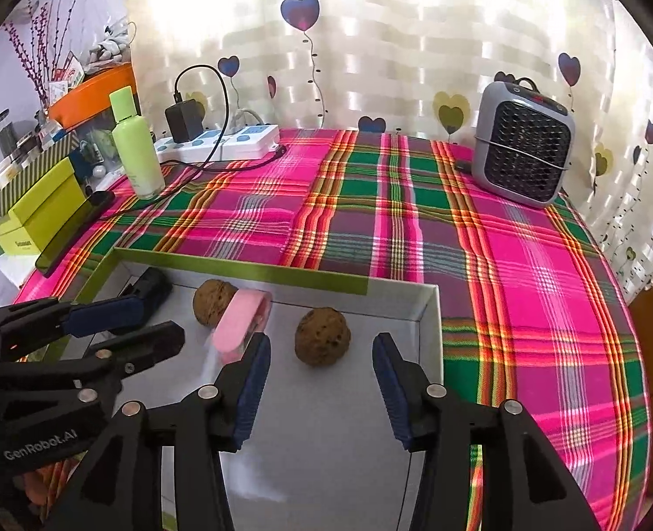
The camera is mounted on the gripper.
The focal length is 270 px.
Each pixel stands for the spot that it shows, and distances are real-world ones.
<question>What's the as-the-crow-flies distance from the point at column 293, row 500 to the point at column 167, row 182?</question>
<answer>0.384 m or so.</answer>
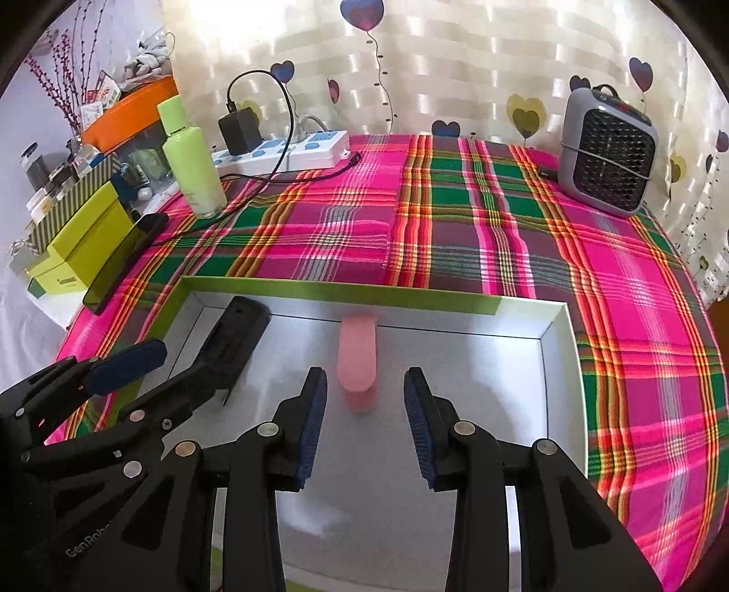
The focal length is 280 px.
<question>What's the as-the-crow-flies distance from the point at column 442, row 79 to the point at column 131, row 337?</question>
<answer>0.496 m or so.</answer>
